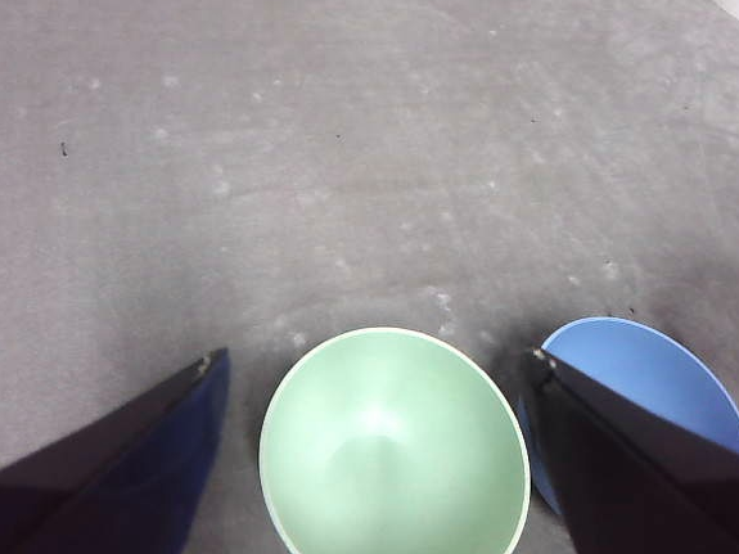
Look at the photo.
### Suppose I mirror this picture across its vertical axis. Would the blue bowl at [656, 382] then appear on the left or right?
Left.

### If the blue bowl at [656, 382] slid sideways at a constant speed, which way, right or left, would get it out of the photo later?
Left.

